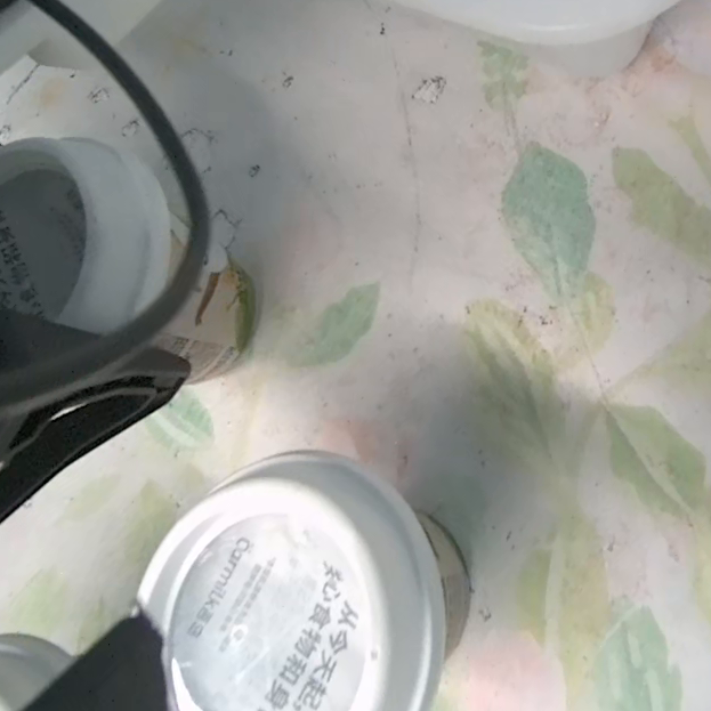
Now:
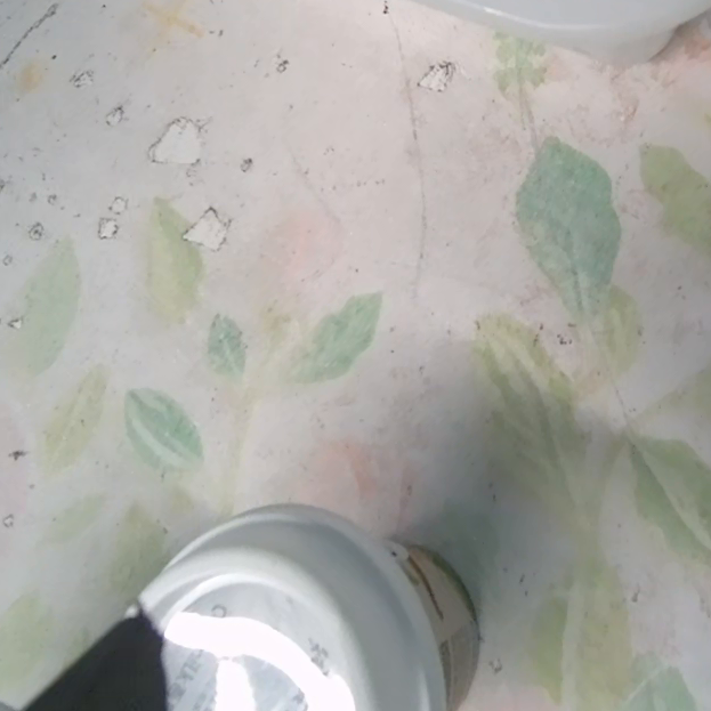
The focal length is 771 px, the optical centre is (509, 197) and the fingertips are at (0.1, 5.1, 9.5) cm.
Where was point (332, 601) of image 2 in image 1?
[348, 526]
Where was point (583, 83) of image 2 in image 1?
[561, 94]
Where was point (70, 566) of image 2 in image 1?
[87, 542]
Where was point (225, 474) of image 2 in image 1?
[235, 451]
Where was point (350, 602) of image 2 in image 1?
[365, 527]
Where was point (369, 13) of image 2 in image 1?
[367, 33]
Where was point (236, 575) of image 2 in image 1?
[260, 507]
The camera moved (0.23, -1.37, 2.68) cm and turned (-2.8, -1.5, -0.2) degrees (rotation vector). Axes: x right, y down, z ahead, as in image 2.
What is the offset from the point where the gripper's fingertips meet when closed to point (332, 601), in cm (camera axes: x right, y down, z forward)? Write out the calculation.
In image 1: (348, 526)
Lens distortion: small
Corrected for the turn = (348, 526) rotated by (2.8, 1.5, 0.2) degrees = (371, 480)
Parallax in y = 480 - 601 = -121 px
Pixels from centre = 480 - 197 = 283 px
Depth = (focal length * move down - pixels from centre * move ahead) / parallax = (771 * (-1.37) - 283 * 2.68) / (-121) = (-1056.27 - 758.44) / (-121) = -1814.71 / (-121) = 15.0 cm
Right of the camera ≈ -3.5 cm
Down from the camera ≈ 7.3 cm
From the fingertips = (right, down, depth) - fingertips = (-3.5, 7.3, 15.0) - (0.1, 5.1, 9.5) = (-3.6, 2.2, 5.5) cm
Is that point where the fingertips would close? no
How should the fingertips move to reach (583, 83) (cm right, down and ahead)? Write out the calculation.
In image 1: (561, 94)
Lens distortion: small
Corrected for the turn = (561, 94) rotated by (2.8, 1.5, 0.2) degrees = (582, 55)
Parallax in y = 55 - 83 = -28 px
Pixels from centre = 55 - 197 = -142 px
Depth = (focal length * move down - pixels from centre * move ahead) / parallax = (771 * (-1.37) - (-142) * 2.68) / (-28) = (-1056.27 - (-380.56)) / (-28) = -675.71 / (-28) = 24.1 cm
Right of the camera ≈ 2.3 cm
Down from the camera ≈ -3.3 cm
From the fingertips = (right, down, depth) - fingertips = (2.3, -3.3, 24.1) - (0.1, 5.1, 9.5) = (2.2, -8.4, 14.6) cm
Is that point where the fingertips would close? no
